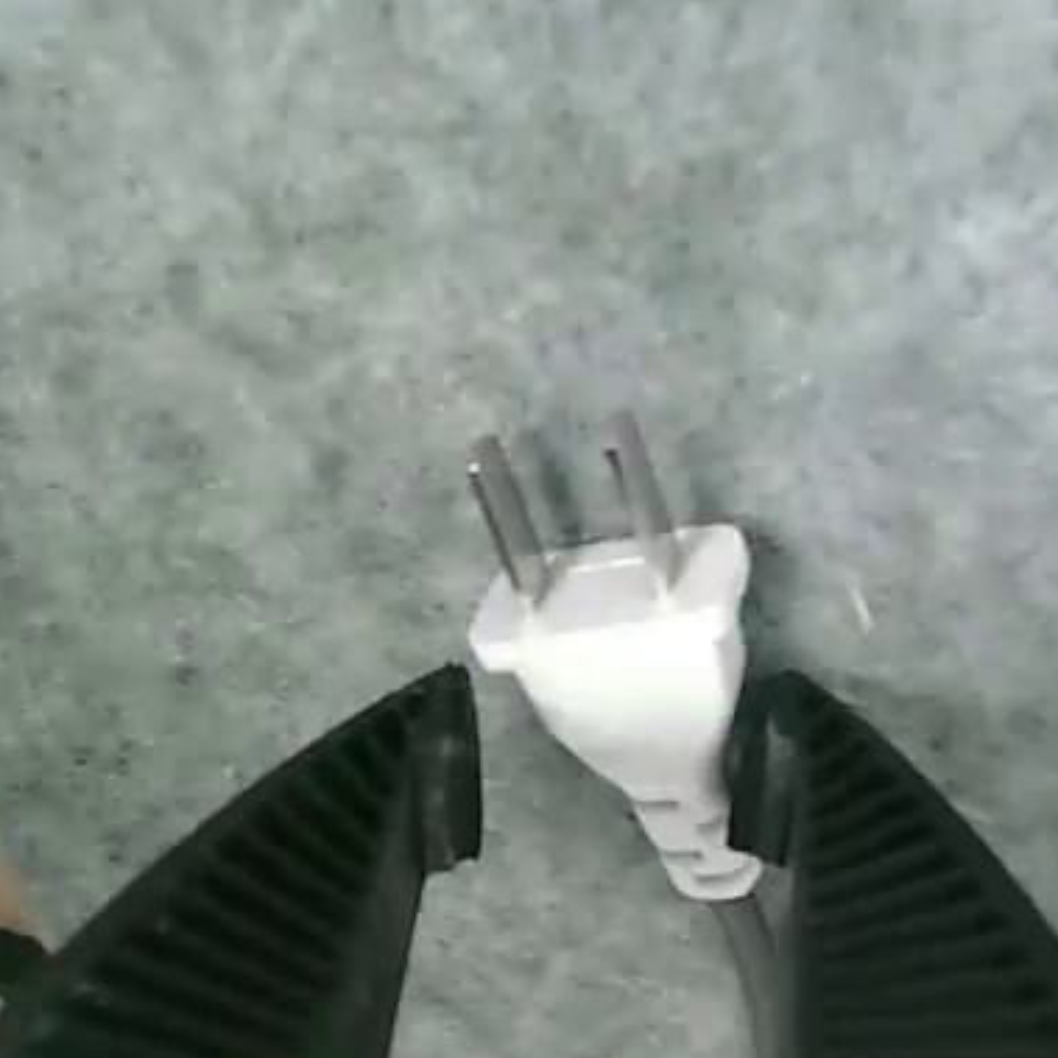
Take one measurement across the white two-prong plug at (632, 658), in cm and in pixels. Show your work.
True size ≈ 2.3 cm
Edge pixels: (482, 664), (744, 654)
Apparent size = √((744 - 482)² + (664 - 654)²) = 262 px
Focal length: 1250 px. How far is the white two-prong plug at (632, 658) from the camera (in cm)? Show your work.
Depth = focal length · true size / apparent size = 1250 · 2.3 / 262 = 11.0 cm
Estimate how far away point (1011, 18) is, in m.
0.092
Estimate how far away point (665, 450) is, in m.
0.113
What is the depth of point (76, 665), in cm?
13.4
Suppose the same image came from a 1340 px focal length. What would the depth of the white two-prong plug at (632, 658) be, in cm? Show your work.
Depth = focal length · true size / apparent size = 1340 · 2.3 / 262 = 11.8 cm
